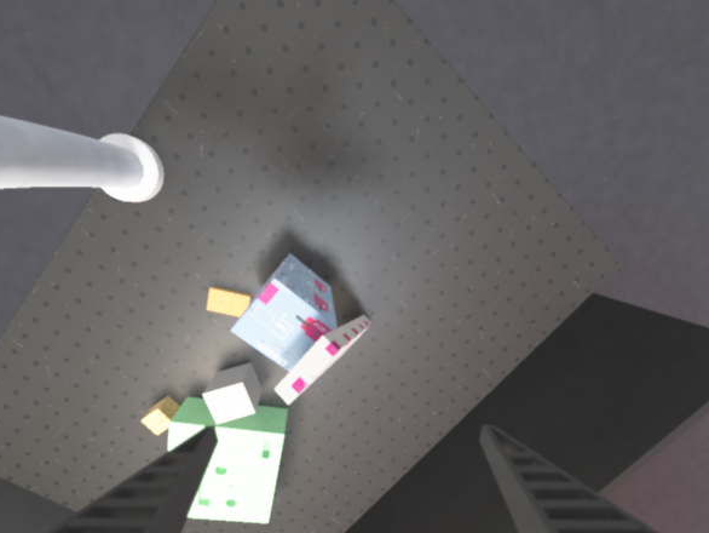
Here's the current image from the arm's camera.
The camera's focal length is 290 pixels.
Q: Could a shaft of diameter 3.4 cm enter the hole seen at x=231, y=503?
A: no
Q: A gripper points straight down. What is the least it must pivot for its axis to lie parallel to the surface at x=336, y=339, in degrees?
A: 1°
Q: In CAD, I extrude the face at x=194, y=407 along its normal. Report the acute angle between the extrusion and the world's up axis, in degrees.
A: 90°
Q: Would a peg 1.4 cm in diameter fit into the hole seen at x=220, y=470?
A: yes
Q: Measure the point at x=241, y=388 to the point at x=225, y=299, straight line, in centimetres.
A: 14.6 cm
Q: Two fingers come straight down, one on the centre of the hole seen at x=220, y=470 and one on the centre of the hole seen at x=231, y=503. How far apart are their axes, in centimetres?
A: 7.5 cm
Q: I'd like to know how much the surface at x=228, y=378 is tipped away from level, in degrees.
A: 90°
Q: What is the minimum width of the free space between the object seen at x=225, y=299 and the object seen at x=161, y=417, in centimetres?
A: 19.1 cm
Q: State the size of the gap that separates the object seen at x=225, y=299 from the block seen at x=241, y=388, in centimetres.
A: 8.9 cm
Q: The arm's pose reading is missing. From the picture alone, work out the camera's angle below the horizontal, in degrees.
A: 77°
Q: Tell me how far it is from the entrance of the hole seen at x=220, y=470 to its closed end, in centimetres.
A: 1.4 cm
